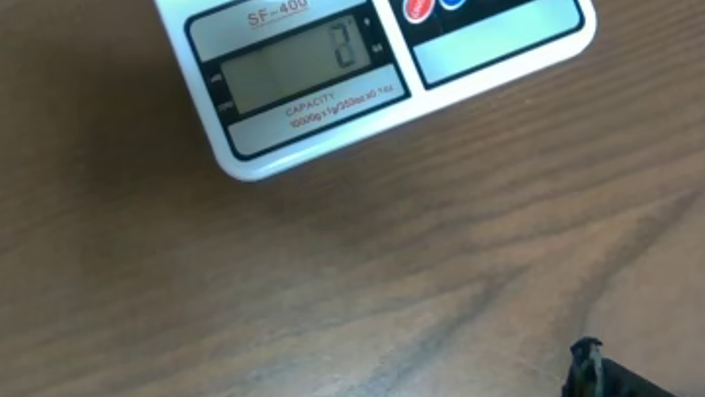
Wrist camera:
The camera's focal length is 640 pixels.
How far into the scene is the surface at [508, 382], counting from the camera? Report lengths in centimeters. 23.8
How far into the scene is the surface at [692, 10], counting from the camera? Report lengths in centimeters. 26.8
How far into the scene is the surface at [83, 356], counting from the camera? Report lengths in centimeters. 21.8
